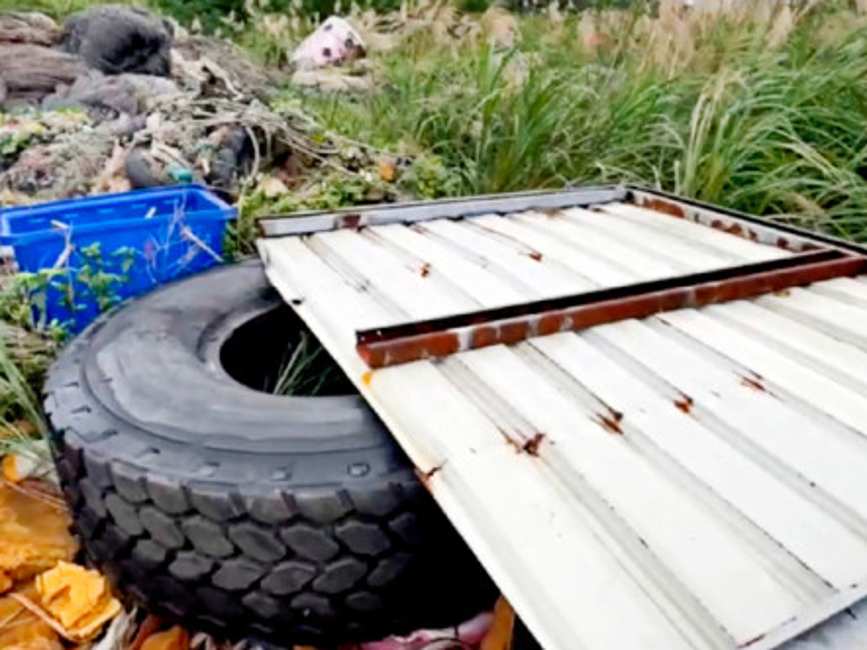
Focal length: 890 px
Input: How long is the blue plastic crate at its longest point? Tell me briefly.
Output: Maybe 60 centimeters.
Input: What is the depth value of the blue plastic crate? Tell me briefly.
Output: Somewhere near 231 centimeters.
Input: i need the depth for the metal sheet frame at (x=595, y=309)
Tell me briefly.
Output: The camera is 173 centimeters from the metal sheet frame at (x=595, y=309).
Input: Estimate the camera's range to the large truck tire. Tell me briefly.
Output: That's 136 centimeters.
